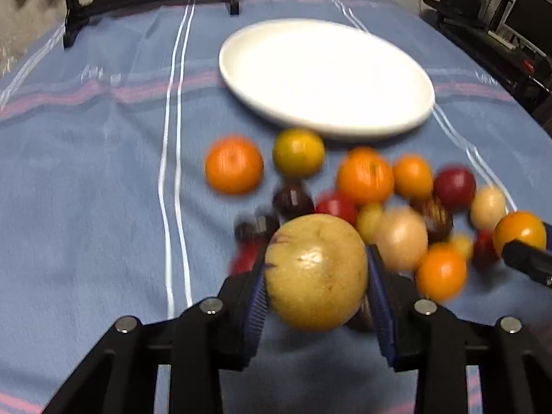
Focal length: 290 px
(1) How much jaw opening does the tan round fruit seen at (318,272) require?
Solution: 3.7 cm
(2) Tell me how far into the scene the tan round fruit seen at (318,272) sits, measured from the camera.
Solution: 9.5 cm
